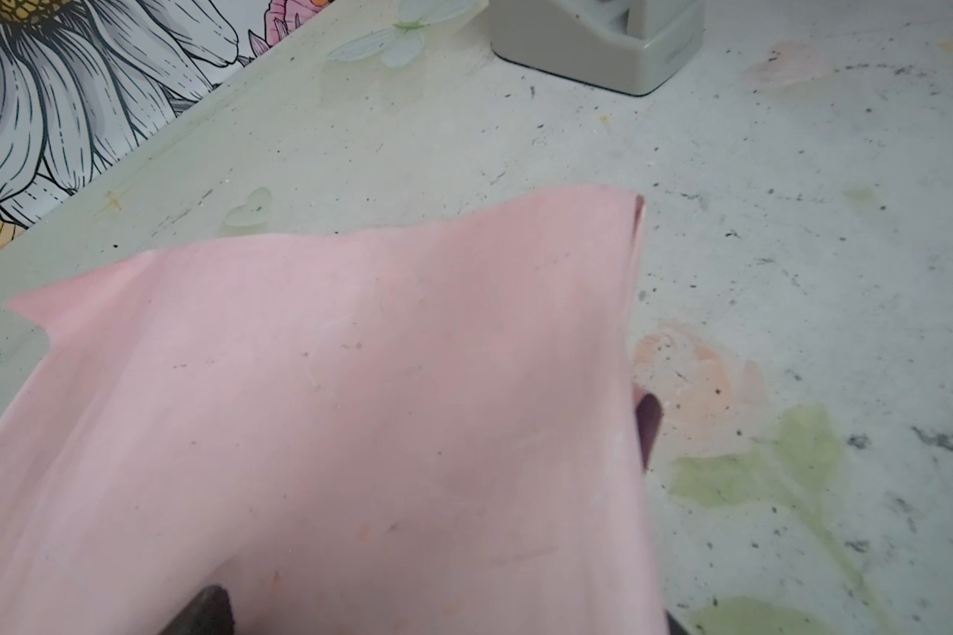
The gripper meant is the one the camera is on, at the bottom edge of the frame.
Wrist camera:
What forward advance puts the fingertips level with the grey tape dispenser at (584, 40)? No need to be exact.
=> Roughly 237 millimeters.
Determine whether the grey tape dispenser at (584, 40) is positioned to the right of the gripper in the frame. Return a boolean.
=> True
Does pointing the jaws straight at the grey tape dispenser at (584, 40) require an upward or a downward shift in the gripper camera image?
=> Up.
